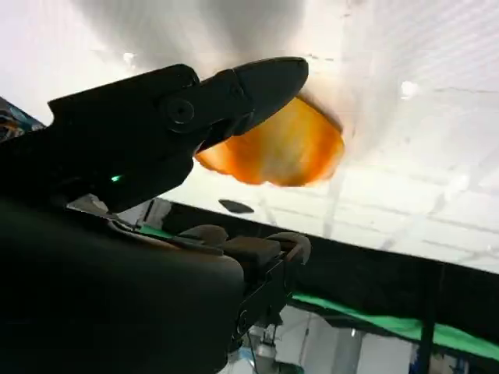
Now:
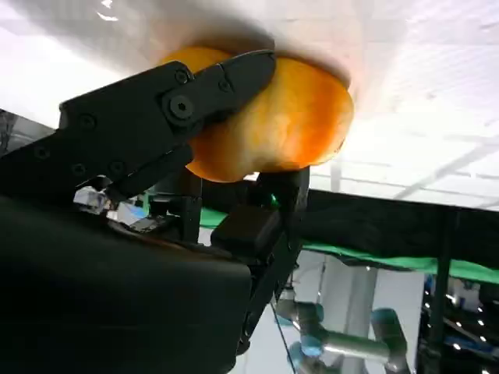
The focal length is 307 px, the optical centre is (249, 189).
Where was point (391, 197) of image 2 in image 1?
[377, 247]
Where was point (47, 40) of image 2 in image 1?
[122, 70]
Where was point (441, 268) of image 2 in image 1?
[425, 333]
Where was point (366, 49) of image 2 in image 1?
[361, 99]
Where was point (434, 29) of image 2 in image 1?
[405, 89]
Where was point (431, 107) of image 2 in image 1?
[407, 151]
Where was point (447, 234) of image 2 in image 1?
[431, 297]
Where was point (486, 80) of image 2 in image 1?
[443, 131]
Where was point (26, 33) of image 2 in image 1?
[109, 63]
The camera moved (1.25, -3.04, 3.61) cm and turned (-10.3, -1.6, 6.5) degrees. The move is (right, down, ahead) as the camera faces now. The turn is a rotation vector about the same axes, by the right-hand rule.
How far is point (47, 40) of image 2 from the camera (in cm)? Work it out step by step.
In image 1: (122, 70)
Lens distortion: small
Corrected for the turn = (122, 70) rotated by (10.3, 1.6, -6.5) degrees = (105, 20)
Disparity in x = 105 - 47 = 58 px
Pixels from centre = 105 - 249 = -144 px
Depth = (focal length * move right - pixels from centre * move ahead) / disparity = (307 * 1.25 - (-144) * 3.61) / 58 = (383.75 - (-519.84)) / 58 = 903.59 / 58 = 15.6 cm
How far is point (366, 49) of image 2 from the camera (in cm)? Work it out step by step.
In image 1: (361, 99)
Lens distortion: small
Corrected for the turn = (361, 99) rotated by (10.3, 1.6, -6.5) degrees = (365, 20)
Disparity in y = 20 - 49 = -29 px
Pixels from centre = 20 - 189 = -169 px
Depth = (focal length * move down - pixels from centre * move ahead) / disparity = (307 * (-3.04) - (-169) * 3.61) / (-29) = (-933.28 - (-610.09)) / (-29) = -323.19 / (-29) = 11.1 cm
